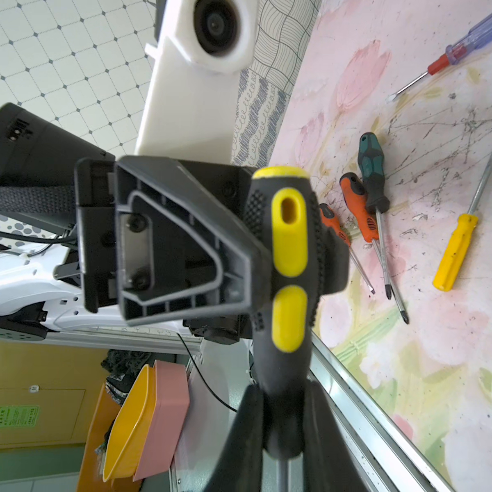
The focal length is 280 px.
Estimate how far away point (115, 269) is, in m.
0.13
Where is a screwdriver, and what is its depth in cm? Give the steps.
Pixel: (288, 255)
Opposite edges: (278, 166), (300, 453)
Size in pixels = sqrt((300 - 278)^2 + (453 - 166)^2) = 288 px
Physical size: about 8.1 cm
Distance = focal length * physical size / size in pixels = 280 * 8.1 / 288 = 7.9 cm
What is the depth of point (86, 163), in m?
0.12
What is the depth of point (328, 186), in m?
0.46
